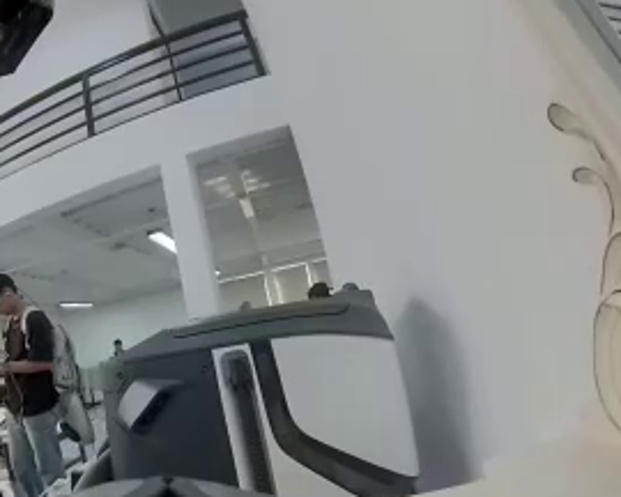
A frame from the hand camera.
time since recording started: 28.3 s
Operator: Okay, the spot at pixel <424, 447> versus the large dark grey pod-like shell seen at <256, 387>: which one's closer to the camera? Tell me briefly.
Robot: The large dark grey pod-like shell seen at <256, 387>, it seems.
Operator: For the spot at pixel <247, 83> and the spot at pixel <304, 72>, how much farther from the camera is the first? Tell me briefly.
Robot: About 107 cm.
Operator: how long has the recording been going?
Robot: 28.3 seconds
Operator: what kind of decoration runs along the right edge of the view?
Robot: there are curly, scroll-like shapes with dark outlines on a pale surface.
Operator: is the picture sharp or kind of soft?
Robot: it's kind of soft and blurry, without much fine detail.
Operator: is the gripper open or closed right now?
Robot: can't tell, since no gripper fingers can be clearly made out in this view.
